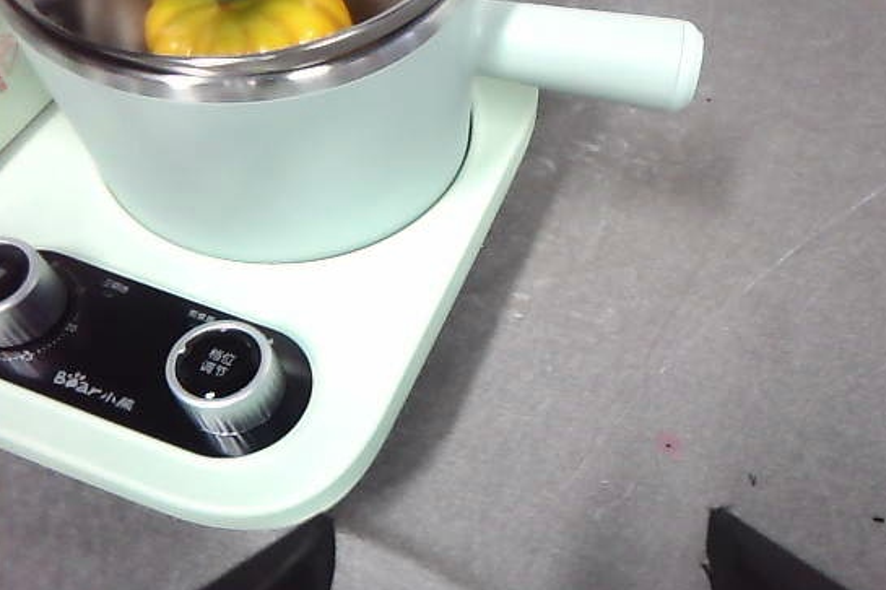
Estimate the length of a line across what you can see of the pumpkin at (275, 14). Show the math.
Real size: about 7.5 cm
Opposite edges: (145, 14), (350, 14)
Size in pixels = 350 - 145 = 205 px
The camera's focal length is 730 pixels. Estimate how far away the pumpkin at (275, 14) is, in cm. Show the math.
Distance from the camera = focal length * real size / size in pixels = 730 * 7.5 / 205 = 26.7 cm
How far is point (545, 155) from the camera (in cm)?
39.3
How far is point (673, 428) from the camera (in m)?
0.321
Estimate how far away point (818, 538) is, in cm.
30.2
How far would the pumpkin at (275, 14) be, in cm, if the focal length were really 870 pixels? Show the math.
Distance from the camera = focal length * real size / size in pixels = 870 * 7.5 / 205 = 31.8 cm
